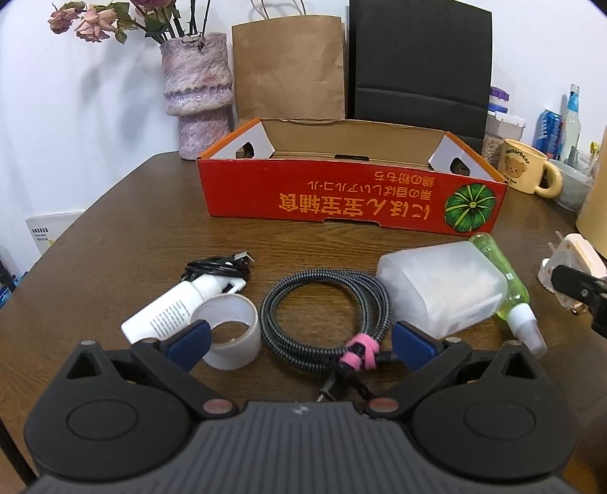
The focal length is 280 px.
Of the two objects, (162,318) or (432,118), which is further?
(432,118)

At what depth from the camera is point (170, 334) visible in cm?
16.2

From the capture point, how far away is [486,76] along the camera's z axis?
36.2cm

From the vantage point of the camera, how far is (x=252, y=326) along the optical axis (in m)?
0.161

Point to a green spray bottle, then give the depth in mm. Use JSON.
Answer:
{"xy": [514, 288], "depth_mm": 176}

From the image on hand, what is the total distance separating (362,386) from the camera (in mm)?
139

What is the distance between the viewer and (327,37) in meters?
0.407

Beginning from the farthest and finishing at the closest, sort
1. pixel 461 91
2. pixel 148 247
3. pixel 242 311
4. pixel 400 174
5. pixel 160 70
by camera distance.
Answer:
pixel 160 70, pixel 461 91, pixel 148 247, pixel 400 174, pixel 242 311

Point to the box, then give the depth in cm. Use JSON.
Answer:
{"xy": [349, 197], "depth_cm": 27.8}

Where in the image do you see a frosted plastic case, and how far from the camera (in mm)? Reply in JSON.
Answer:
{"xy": [444, 289], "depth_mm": 164}

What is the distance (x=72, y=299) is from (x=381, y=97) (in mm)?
516

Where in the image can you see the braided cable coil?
[326,304]

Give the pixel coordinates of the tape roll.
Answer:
(231, 334)

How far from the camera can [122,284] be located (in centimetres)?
22.8

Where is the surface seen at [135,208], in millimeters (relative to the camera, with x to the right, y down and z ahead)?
(-240, -57, 352)

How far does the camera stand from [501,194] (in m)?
0.243

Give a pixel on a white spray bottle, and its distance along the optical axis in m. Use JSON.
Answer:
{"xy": [171, 312], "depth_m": 0.167}

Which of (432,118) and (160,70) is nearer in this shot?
(432,118)

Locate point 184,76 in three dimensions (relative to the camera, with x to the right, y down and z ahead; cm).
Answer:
(-20.3, -29.4, 39.2)

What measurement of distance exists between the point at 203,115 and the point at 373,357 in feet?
1.585

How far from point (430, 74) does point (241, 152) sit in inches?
13.60

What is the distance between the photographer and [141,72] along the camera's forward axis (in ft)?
1.591

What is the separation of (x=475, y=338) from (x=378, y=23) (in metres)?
0.467
